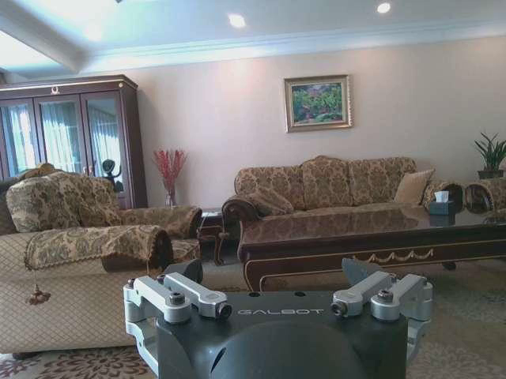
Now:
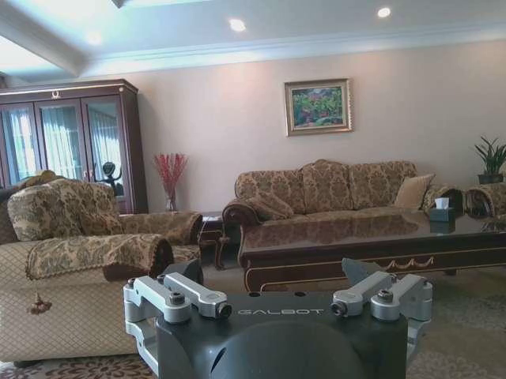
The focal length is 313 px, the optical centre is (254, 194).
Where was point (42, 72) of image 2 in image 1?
[41, 68]
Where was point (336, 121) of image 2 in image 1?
[336, 117]
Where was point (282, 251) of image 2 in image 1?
[282, 243]
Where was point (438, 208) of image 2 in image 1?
[438, 201]
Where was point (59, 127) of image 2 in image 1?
[59, 123]
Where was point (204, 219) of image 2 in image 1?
[203, 214]
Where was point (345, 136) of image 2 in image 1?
[345, 133]
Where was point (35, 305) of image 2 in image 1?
[34, 295]
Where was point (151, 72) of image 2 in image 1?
[151, 68]
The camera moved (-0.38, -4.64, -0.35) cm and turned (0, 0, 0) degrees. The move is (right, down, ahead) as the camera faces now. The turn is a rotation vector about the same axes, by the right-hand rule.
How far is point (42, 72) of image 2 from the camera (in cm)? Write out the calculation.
Match in image 1: (41, 68)
Lens distortion: small
With the camera's turn undone = (41, 68) rotated by (0, 0, 0) degrees = (41, 68)
Shift in y = 68 - 72 = -4 px, too small to triangulate
Depth by eye ≈ 360.3 cm
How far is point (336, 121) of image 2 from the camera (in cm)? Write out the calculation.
Match in image 1: (336, 117)
Lens distortion: small
With the camera's turn undone = (336, 117) rotated by (0, 0, 0) degrees = (336, 117)
Shift in y = 117 - 121 = -4 px, too small to triangulate
Depth by eye ≈ 380.6 cm
